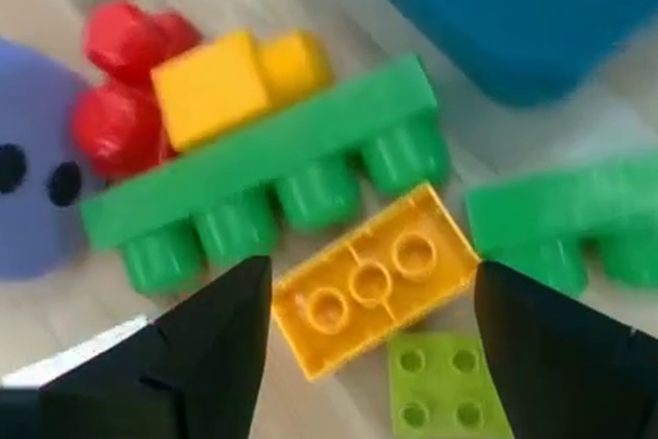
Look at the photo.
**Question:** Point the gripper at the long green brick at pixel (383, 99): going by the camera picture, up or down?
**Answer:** up

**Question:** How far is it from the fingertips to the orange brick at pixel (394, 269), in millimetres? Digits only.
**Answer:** 62

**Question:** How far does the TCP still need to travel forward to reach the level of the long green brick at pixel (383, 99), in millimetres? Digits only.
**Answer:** 69

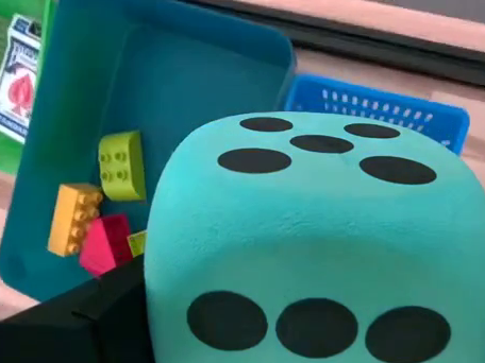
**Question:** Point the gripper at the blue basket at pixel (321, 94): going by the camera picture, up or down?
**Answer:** up

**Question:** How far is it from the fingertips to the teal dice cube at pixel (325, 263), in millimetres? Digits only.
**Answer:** 49

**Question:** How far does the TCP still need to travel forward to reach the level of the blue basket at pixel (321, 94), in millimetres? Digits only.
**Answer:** 154

